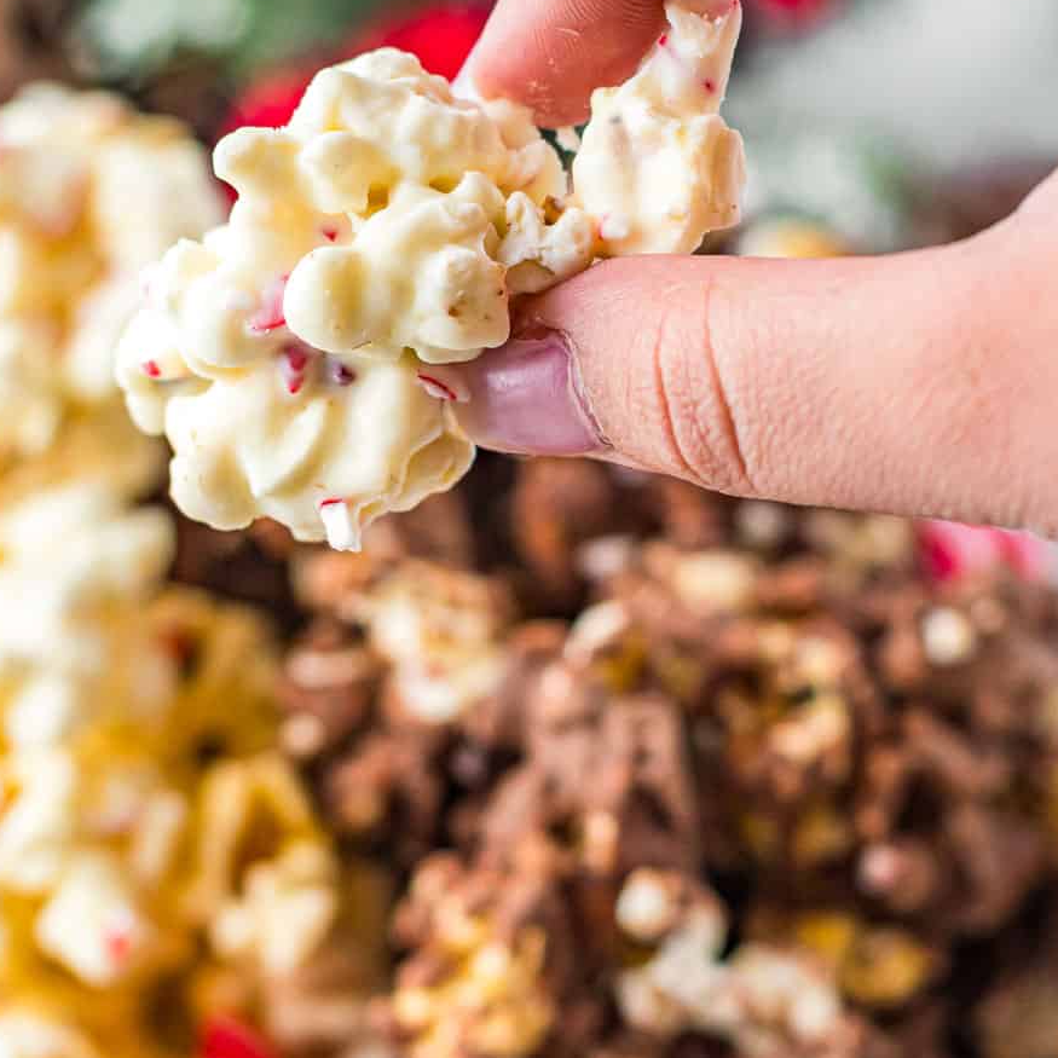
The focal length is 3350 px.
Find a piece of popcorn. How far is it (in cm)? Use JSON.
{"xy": [400, 273], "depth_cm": 29.9}
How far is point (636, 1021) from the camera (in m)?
0.404
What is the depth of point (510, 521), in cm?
44.4
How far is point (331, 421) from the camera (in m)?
0.305
